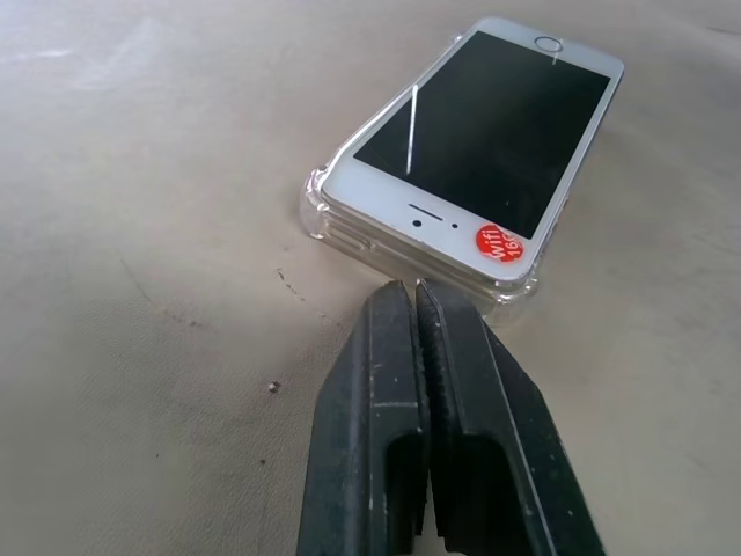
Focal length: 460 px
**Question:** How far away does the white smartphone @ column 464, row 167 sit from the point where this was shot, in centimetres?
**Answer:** 12.1

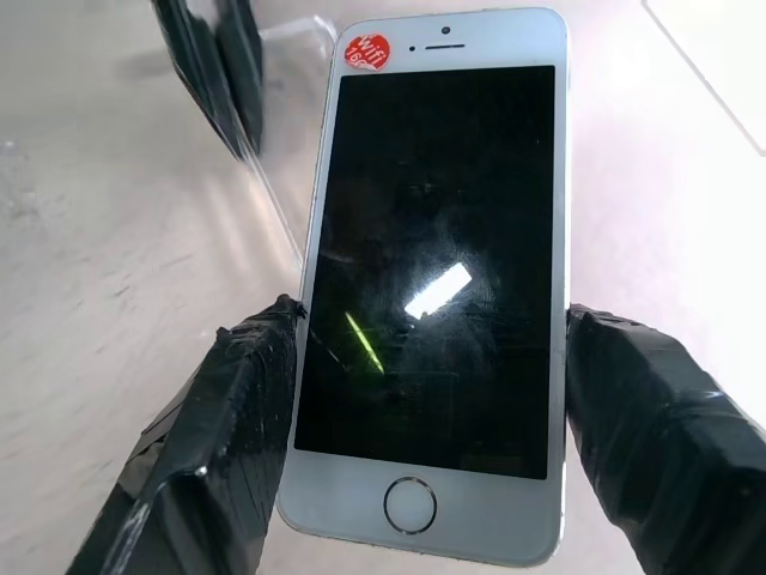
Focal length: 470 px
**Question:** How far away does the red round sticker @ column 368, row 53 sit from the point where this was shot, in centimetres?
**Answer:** 11.5

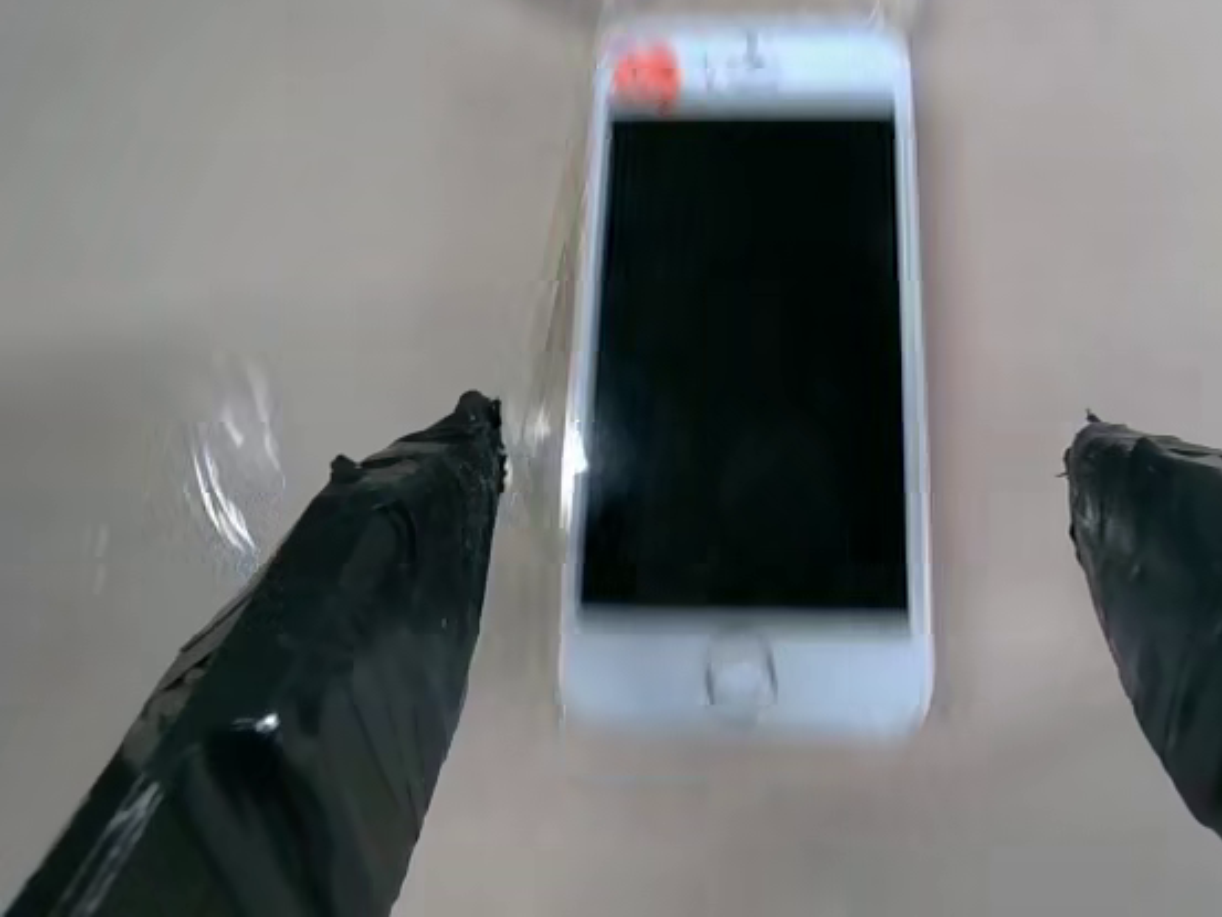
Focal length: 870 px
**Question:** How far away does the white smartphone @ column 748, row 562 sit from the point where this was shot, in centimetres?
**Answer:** 13.4

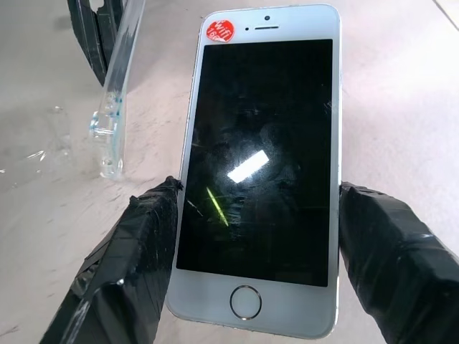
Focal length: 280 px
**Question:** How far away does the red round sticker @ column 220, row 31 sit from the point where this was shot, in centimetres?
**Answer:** 11.6

